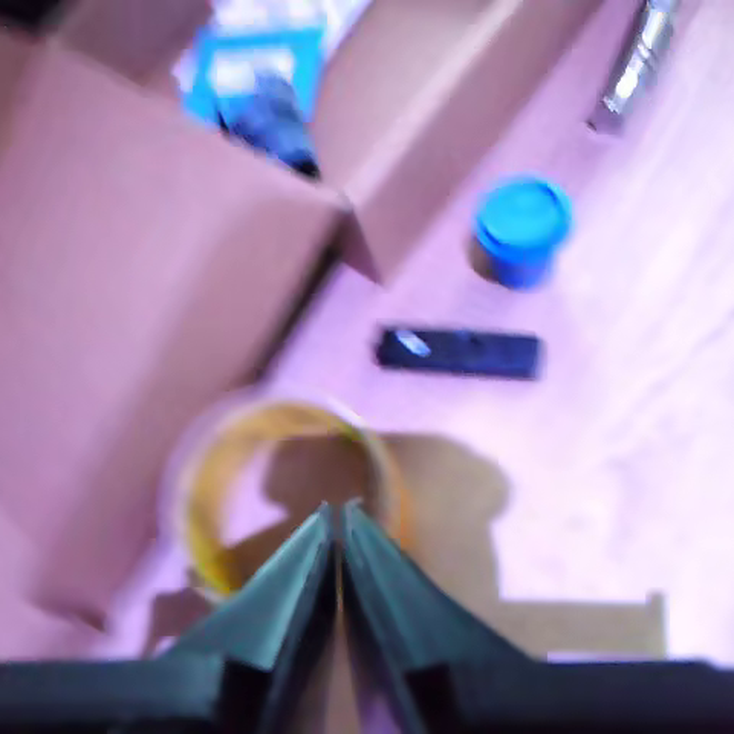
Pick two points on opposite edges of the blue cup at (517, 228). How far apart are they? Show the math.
Real size ≈ 3.4 cm
Edge pixels: (478, 209), (558, 249)
Size in pixels = √((558 - 478)² + (249 - 209)²) = 89 px
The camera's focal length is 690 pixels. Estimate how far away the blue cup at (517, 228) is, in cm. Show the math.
Depth = focal length × real size / size in pixels = 690 × 3.4 / 89 = 26.4 cm
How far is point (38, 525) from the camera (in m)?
0.313
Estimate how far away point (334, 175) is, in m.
0.350
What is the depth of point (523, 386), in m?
0.288
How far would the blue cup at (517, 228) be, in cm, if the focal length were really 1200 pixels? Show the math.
Depth = focal length × real size / size in pixels = 1200 × 3.4 / 89 = 45.8 cm
